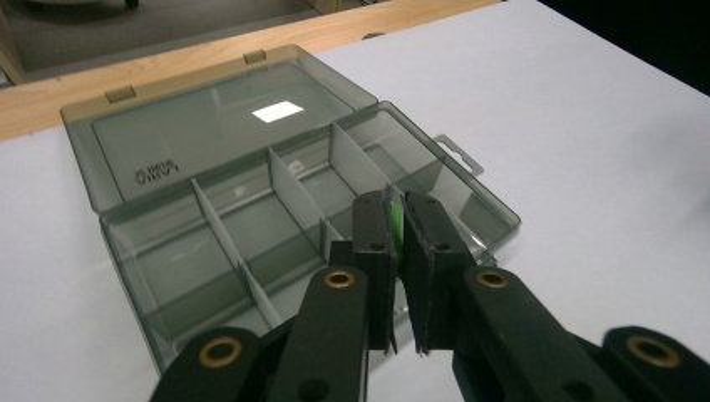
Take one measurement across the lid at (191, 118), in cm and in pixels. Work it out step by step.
True size ~ 20.2 cm
Edges: (78, 161), (329, 67)
Apparent size = sqrt((329 - 78)**2 + (161 - 67)**2) = 268 px
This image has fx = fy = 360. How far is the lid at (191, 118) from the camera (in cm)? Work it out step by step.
Depth = focal length * true size / apparent size = 360 * 20.2 / 268 = 27.1 cm
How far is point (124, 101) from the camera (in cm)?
28.6
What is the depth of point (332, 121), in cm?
24.5
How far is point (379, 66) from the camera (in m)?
0.366
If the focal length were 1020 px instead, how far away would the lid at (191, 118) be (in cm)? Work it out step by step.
Depth = focal length * true size / apparent size = 1020 * 20.2 / 268 = 76.9 cm
